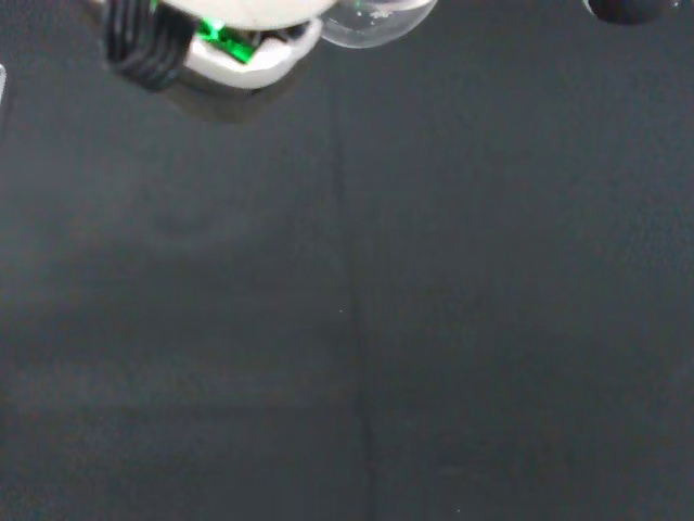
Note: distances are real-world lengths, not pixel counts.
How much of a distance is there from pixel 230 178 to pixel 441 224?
13.5 cm

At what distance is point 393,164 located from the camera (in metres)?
0.433

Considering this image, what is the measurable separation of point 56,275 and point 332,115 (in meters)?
0.198

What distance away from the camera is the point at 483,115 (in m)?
0.472

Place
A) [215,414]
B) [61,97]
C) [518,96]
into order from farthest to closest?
[518,96]
[61,97]
[215,414]

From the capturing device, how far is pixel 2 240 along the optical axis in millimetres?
350

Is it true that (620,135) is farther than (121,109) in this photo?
Yes

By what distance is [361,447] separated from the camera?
34.4 cm

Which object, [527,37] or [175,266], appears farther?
[527,37]

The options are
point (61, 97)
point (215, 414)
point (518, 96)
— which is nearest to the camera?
point (215, 414)

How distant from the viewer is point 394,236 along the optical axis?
1.335 feet

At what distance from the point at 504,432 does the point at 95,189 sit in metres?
0.265

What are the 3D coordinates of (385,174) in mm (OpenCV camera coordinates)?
(23, -57, 428)

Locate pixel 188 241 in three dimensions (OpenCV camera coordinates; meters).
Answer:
(-0.091, -0.011, 0.374)

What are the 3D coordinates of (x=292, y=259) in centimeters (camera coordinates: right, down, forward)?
(-3.4, -0.1, 38.3)

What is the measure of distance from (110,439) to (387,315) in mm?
159

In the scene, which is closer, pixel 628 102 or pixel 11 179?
pixel 11 179

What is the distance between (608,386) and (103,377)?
284 mm

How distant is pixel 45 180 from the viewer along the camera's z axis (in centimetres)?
37.1

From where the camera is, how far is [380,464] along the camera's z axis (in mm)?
343

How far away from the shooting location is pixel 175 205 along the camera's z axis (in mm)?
382

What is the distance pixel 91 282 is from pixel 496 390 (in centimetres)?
22.9

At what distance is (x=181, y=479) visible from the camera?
31.8cm
